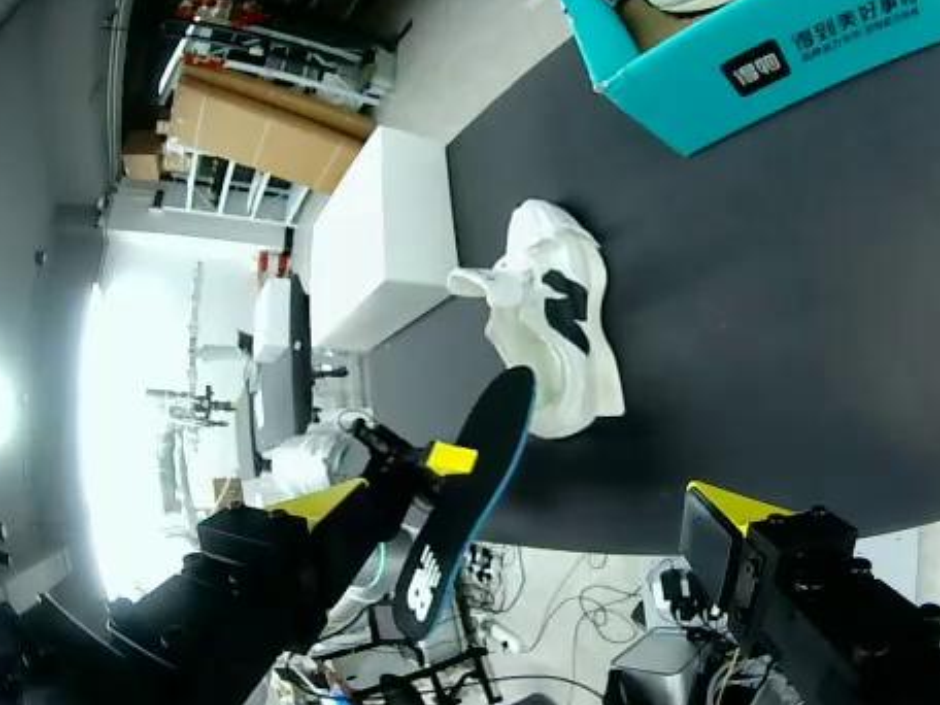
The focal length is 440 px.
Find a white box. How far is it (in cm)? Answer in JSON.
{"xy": [384, 231], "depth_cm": 61.7}
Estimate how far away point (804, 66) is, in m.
0.28
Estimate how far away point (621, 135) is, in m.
0.49
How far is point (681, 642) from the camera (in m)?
0.92
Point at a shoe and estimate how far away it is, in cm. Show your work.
Position in the image: (543, 291)
Edge pixels: (497, 352), (602, 292)
Apparent size = √((602 − 497)² + (352 − 292)²) = 121 px
Physical size ≈ 13.6 cm
Distance from the camera = focal length × physical size ÷ apparent size = 440 × 13.6 ÷ 121 = 49.5 cm
